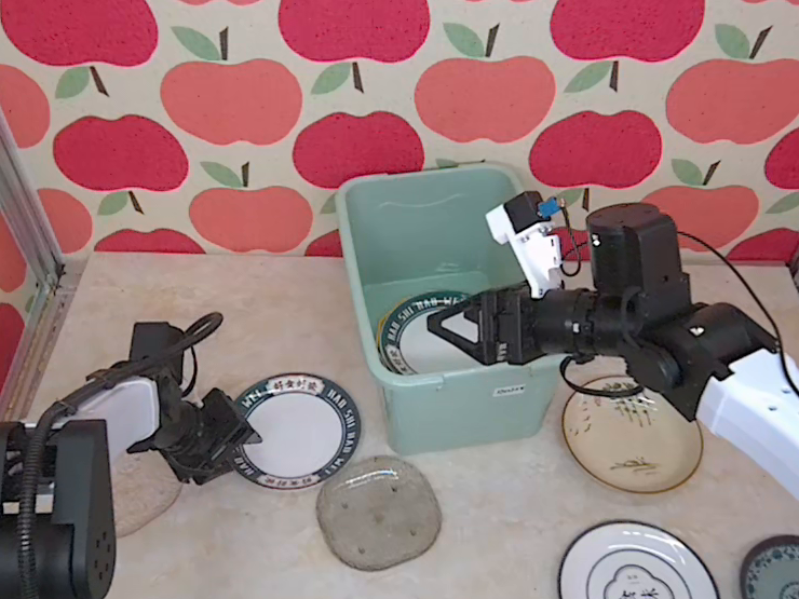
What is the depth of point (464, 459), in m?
1.018
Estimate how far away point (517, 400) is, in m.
0.949
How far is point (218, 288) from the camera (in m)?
1.209
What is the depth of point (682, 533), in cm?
95.0
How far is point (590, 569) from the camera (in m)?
0.916
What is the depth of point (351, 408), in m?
1.047
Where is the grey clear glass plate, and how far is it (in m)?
(376, 512), 0.969 m
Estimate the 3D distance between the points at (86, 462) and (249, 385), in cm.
53.7
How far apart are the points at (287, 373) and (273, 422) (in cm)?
8.5
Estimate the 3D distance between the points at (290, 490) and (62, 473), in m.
0.462
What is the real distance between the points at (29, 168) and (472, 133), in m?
0.635
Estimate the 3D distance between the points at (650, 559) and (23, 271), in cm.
99.7
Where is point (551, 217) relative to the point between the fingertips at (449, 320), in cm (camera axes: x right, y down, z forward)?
8.5, -9.0, -6.5
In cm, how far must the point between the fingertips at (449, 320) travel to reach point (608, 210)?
19.2
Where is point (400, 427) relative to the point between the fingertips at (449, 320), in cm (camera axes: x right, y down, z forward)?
-4.4, 12.8, 20.8
